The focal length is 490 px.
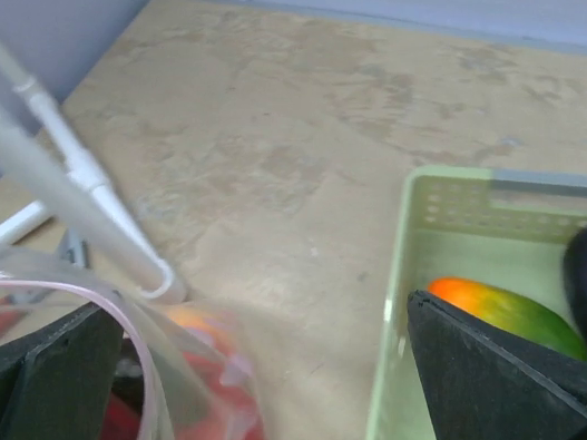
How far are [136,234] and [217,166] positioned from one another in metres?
0.121

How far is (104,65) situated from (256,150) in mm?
300

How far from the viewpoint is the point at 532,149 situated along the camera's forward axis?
48.7cm

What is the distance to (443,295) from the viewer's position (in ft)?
1.225

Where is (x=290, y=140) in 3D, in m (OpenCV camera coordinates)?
(-0.004, -0.089, 0.546)

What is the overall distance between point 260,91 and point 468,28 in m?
0.274

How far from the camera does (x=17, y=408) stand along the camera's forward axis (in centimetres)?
8.2

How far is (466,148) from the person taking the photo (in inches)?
19.74

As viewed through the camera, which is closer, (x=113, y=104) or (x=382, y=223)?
(x=382, y=223)

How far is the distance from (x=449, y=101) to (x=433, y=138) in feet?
0.180

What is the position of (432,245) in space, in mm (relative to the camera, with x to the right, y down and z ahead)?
(127, 24, 451)

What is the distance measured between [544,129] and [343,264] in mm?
248

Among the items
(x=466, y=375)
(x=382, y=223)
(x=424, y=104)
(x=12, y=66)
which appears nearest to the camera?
(x=466, y=375)

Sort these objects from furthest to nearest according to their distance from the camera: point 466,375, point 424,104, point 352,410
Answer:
1. point 424,104
2. point 352,410
3. point 466,375

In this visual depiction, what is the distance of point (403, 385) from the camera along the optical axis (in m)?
0.392

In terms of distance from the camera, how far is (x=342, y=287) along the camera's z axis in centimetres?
44.4

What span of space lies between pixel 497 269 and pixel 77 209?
34.4cm

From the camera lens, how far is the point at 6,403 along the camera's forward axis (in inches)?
3.12

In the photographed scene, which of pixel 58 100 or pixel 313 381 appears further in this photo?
pixel 58 100

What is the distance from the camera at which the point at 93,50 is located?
2.322ft

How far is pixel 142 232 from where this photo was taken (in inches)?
19.59

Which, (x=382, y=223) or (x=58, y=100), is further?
(x=58, y=100)

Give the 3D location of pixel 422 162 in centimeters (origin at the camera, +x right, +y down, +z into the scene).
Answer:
(13.1, -5.9, 50.2)
